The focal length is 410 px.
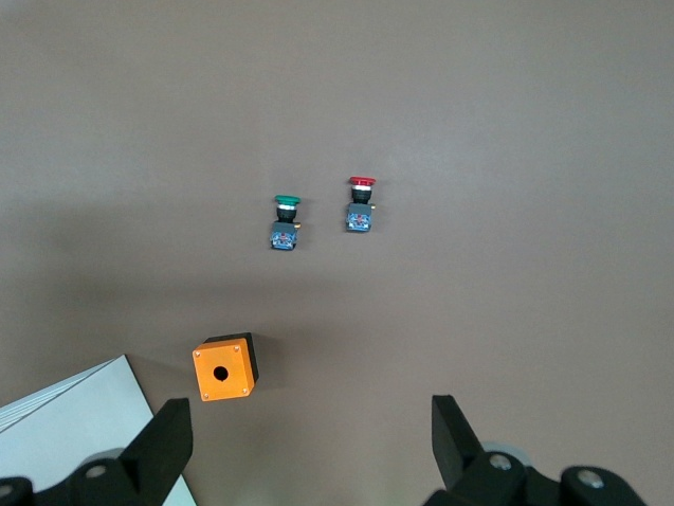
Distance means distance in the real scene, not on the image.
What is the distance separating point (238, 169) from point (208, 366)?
296 mm

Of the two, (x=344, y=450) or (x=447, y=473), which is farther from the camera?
(x=344, y=450)

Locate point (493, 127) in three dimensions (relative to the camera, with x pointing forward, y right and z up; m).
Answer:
(0.599, 0.230, 0.184)

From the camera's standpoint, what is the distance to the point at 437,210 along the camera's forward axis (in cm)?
61.7

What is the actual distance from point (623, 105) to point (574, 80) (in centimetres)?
8.1

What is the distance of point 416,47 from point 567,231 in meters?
0.354

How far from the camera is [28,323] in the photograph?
664mm

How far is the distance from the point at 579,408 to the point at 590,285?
0.199 m

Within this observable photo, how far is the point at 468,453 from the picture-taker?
114 millimetres

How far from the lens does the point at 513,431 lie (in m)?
0.651

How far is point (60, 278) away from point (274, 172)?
388 mm

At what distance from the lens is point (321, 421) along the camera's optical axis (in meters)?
0.664

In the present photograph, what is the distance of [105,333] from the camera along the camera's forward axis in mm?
662

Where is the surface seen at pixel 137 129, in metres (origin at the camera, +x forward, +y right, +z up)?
(0.623, -0.305, 0.188)

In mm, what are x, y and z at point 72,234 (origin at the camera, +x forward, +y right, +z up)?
(646, -419, 29)

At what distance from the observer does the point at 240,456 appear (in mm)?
677

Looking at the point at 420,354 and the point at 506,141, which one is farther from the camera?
the point at 420,354

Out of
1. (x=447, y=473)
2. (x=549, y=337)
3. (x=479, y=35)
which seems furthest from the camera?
(x=549, y=337)

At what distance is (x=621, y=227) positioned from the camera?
0.607m

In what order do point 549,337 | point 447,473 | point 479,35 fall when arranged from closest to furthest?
point 447,473, point 479,35, point 549,337

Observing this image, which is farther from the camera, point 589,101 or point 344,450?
point 344,450

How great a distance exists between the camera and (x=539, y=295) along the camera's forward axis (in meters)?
0.624

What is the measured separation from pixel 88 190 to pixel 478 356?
26.15 inches
